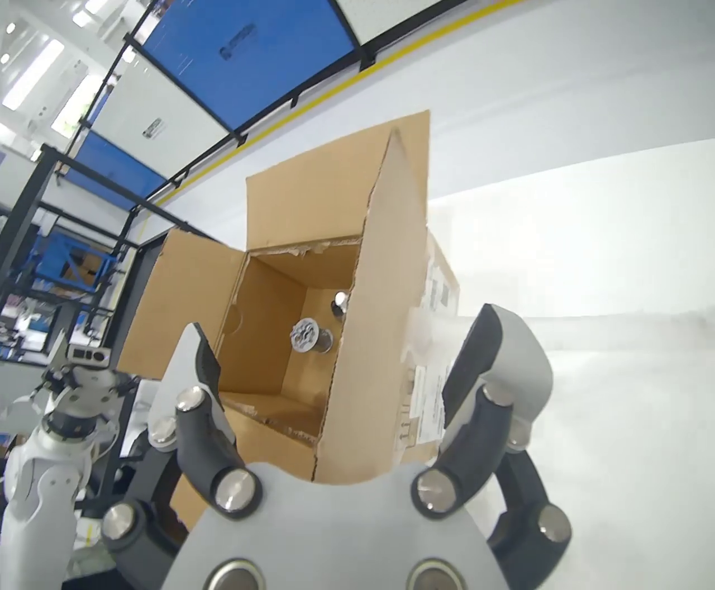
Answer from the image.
Camera-wise, the spot at (457, 74) or the spot at (450, 409), which is closer?
1: the spot at (450, 409)
2: the spot at (457, 74)
1
What's the straight distance from the spot at (418, 10) over to the spot at (208, 536)?
1: 2348 millimetres
2: 1122 millimetres
1
Which sits in front relative to the camera, the spot at (564, 339) or the spot at (473, 61)?
1: the spot at (473, 61)
2: the spot at (564, 339)
2
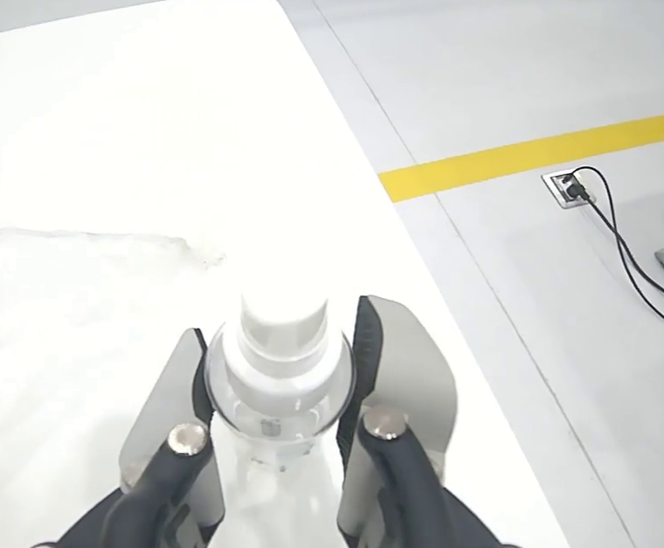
Camera-wise, the spot at (285, 55) or the spot at (462, 226), which is closer?
1: the spot at (462, 226)
2: the spot at (285, 55)
2
What's the straight distance from the spot at (33, 67) over to the spot at (285, 55)?
1: 93 millimetres
2: 173 millimetres
2
Which sits in front relative to the camera, the spot at (660, 459) or the spot at (33, 67)?
1: the spot at (33, 67)
2: the spot at (660, 459)
1
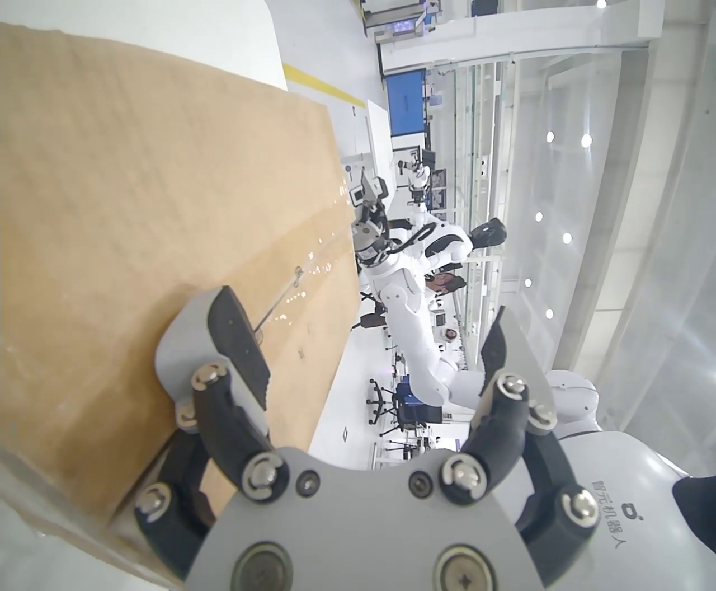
Camera-wise, the spot at (476, 267) or the spot at (571, 380), which is closer?
1: the spot at (476, 267)
2: the spot at (571, 380)
2
What's the straight distance from the spot at (358, 116) over to the spot at (385, 396)?
1: 4013 millimetres
2: 7693 millimetres
3: 28272 millimetres
4: 14748 millimetres
1
Which sits in front relative to the camera, the spot at (204, 56) or the spot at (582, 127)?
1: the spot at (204, 56)
2: the spot at (582, 127)
1
